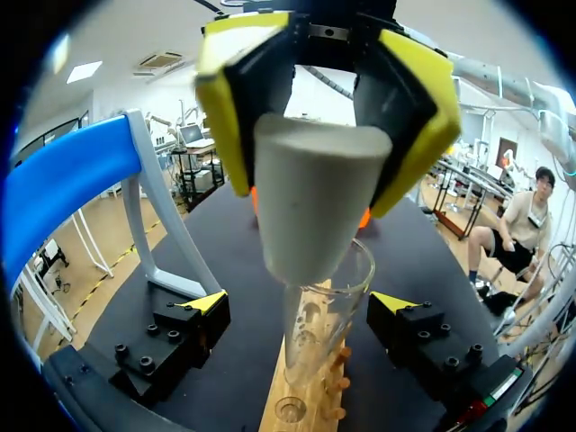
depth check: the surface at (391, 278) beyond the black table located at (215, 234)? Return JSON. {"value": false}
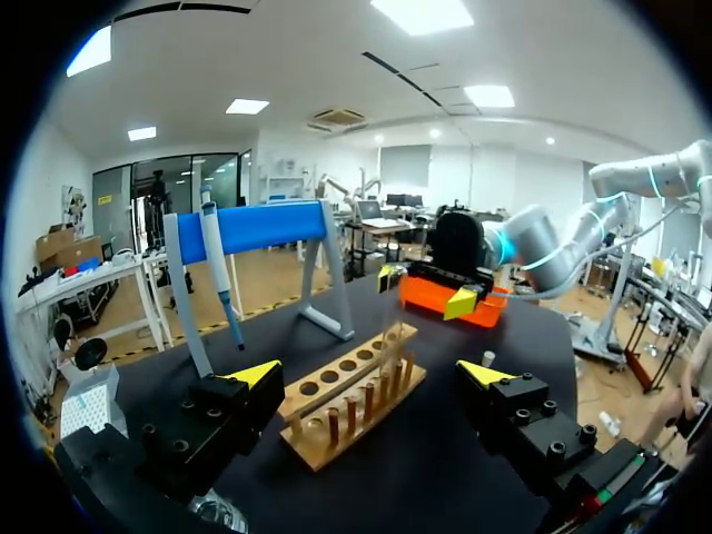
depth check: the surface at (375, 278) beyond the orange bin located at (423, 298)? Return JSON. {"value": true}
